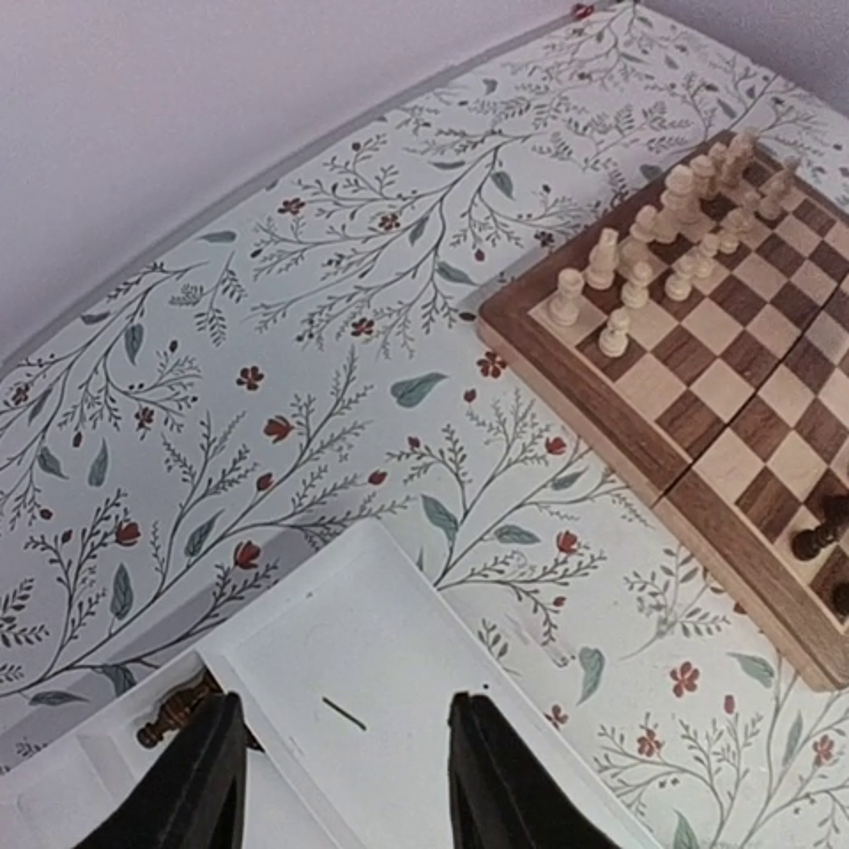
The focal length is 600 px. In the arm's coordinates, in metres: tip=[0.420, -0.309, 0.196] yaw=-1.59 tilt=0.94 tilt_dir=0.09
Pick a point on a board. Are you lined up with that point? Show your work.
Board: pixel (733, 416)
Going straight down, the gripper lands at: (406, 715)
Error right in the picture ≈ 0.180 m
Error up in the picture ≈ 0.129 m
Picture right, in the arm's axes = (cos(yaw), sin(yaw)) = (cos(-1.59), sin(-1.59)) = (-0.019, -1.000)
Picture up, in the arm's axes = (-sin(yaw), cos(yaw)) = (1.000, -0.019)
Move = error right × picture right + error up × picture up = 0.180 × (-0.019, -1.000) + 0.129 × (1.000, -0.019) = (0.126, -0.182) m
New position = tip + move = (0.420, -0.309) + (0.126, -0.182) = (0.546, -0.491) m
Distance to move = √(0.126² + (-0.182)²) = 0.221 m
Lined up (within 0.02 m)? 0.221 ≥ 0.02, so no
